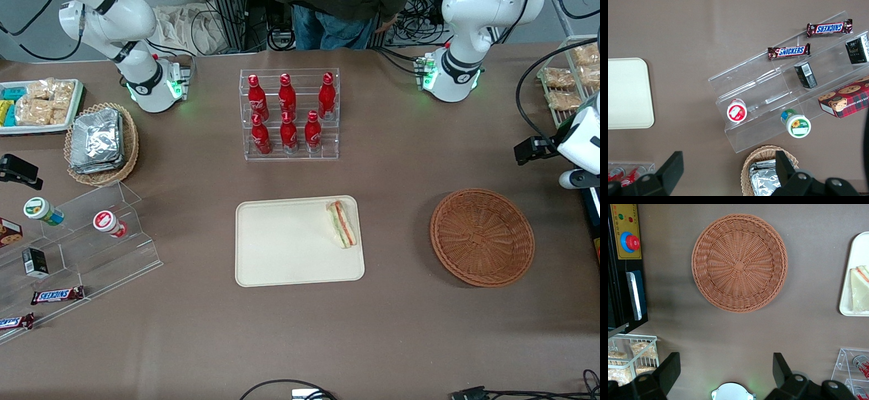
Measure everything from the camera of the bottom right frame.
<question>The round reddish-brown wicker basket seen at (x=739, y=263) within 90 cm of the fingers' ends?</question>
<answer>Yes.</answer>
